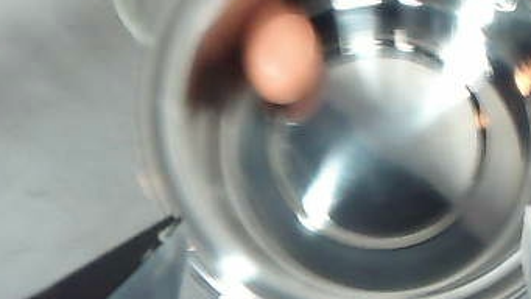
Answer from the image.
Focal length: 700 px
Q1. Determine how far the end effector tips are from the shiny steel pot bowl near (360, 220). Measure in inches. Roughly is fine.
A1. About 12in

Q2. Find the left/right offset of the brown egg near (284, 61) relative to the tips of the gripper. Measure in inches. Roughly is fine.
A2. 2in to the left

